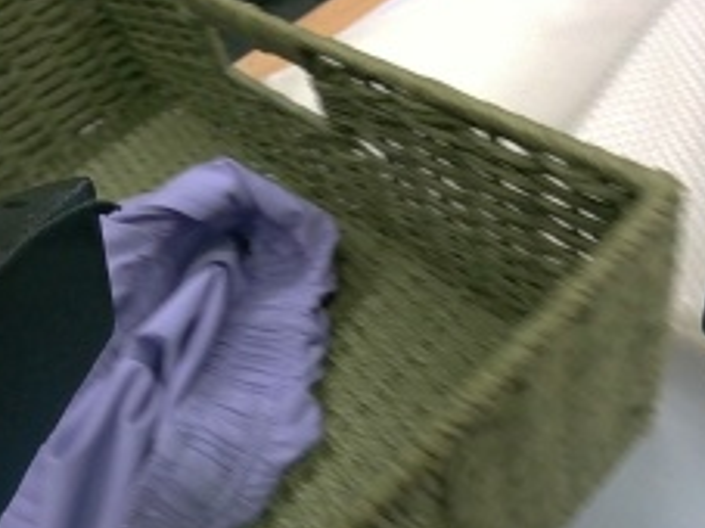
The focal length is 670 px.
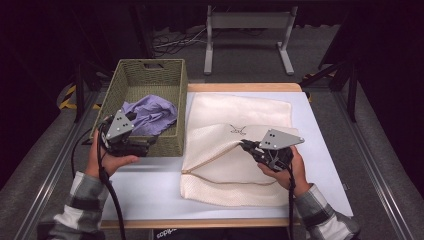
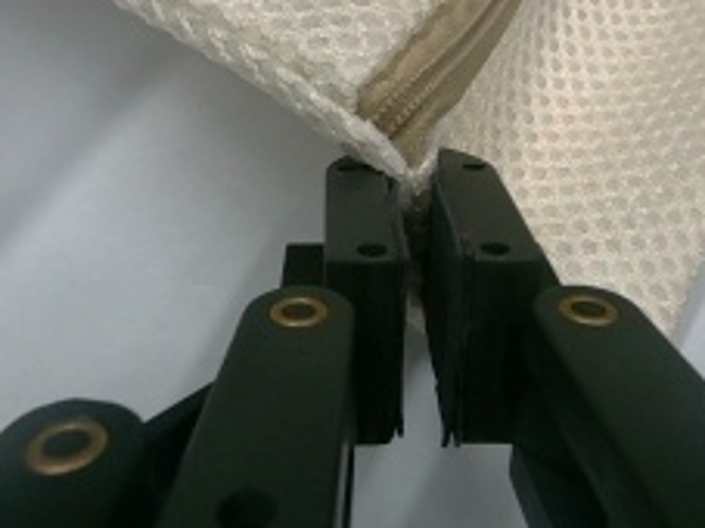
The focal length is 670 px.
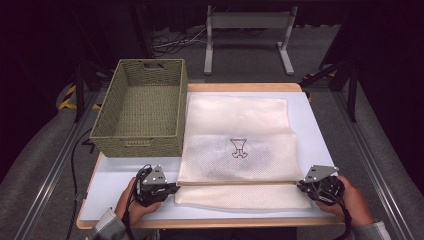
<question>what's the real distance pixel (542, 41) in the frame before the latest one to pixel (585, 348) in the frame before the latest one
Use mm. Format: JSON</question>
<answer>{"answer_mm": 82}</answer>
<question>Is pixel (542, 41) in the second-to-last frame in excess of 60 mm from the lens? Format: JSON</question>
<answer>{"answer": true}</answer>
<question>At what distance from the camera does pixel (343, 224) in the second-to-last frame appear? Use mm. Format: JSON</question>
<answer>{"answer_mm": 79}</answer>
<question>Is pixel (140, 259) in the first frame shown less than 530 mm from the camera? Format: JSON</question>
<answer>{"answer": true}</answer>
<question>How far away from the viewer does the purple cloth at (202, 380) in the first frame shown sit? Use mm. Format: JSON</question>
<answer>{"answer_mm": 259}</answer>
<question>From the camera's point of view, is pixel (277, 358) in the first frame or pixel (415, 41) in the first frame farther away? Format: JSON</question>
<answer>{"answer": "pixel (415, 41) in the first frame"}</answer>
